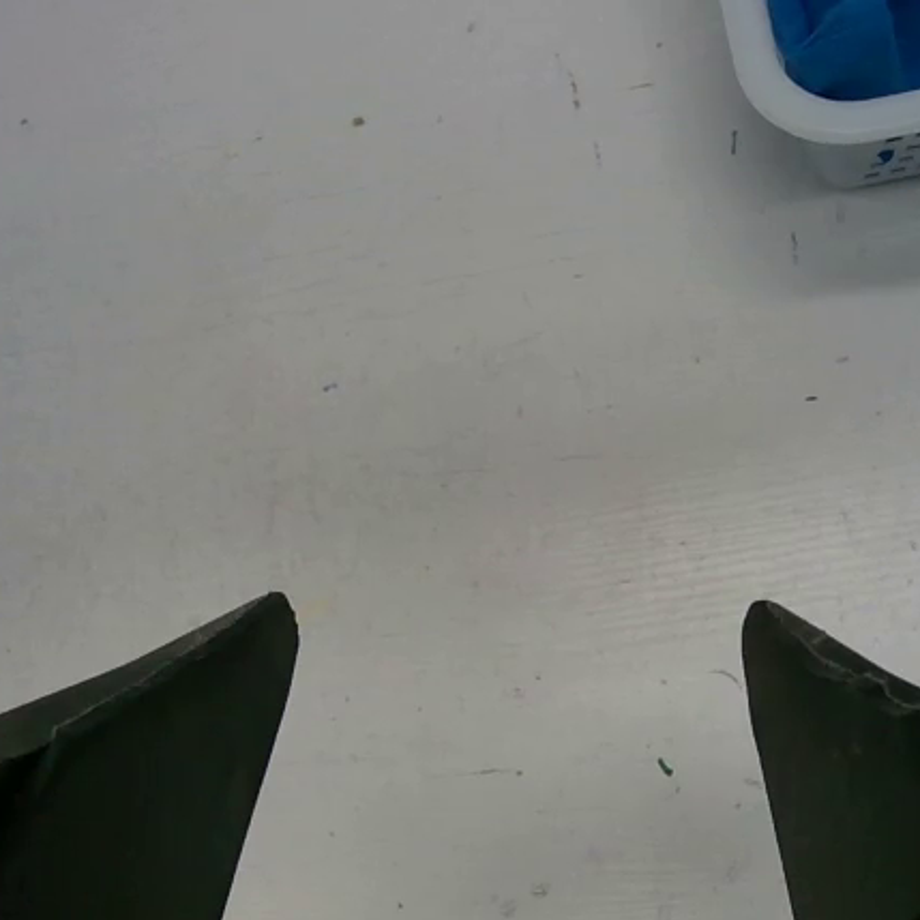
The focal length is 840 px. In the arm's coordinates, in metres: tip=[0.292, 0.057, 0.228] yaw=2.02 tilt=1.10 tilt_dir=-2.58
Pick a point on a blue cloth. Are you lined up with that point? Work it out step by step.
Blue cloth: pixel (848, 48)
Spot straight below the gripper: (652, 666)
Gap right in the image ~ 0.081 m
Gap up in the image ~ 0.201 m
Image right, in the arm's axes = (cos(yaw), sin(yaw)) = (cos(2.02), sin(2.02)) = (-0.434, 0.901)
Image up, in the arm's axes = (-sin(yaw), cos(yaw)) = (-0.901, -0.434)
Move = gap right * image right + gap up * image up = 0.081 * (-0.434, 0.901) + 0.201 * (-0.901, -0.434) = (-0.216, -0.014) m
New position = tip + move = (0.292, 0.057) + (-0.216, -0.014) = (0.076, 0.043) m
Length of the move = sqrt((-0.216)**2 + (-0.014)**2) = 0.216 m
Lined up (within 0.02 m)? 0.216 >= 0.02, so no
